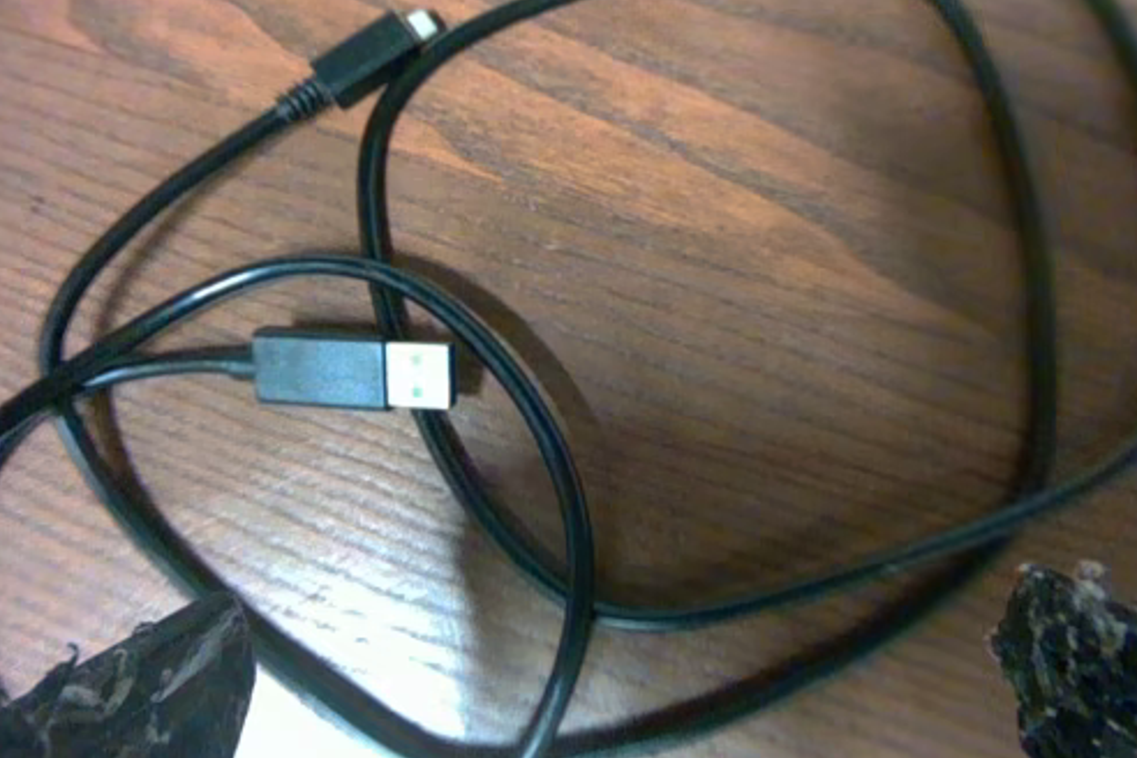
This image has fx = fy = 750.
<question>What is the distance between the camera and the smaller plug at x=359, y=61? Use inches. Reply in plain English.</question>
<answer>In camera coordinates, the smaller plug at x=359, y=61 has a depth of 6.0 in.</answer>
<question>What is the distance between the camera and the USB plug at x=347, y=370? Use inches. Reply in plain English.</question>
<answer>In camera coordinates, the USB plug at x=347, y=370 has a depth of 5.4 in.</answer>
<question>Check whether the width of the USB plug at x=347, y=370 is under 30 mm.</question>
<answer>yes</answer>
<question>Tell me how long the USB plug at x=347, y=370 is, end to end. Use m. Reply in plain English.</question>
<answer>Physically, the USB plug at x=347, y=370 is about 0.039 m in length.</answer>
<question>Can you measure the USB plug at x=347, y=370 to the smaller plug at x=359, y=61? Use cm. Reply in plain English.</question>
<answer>From the USB plug at x=347, y=370 to the smaller plug at x=359, y=61 it is 6.5 cm.</answer>
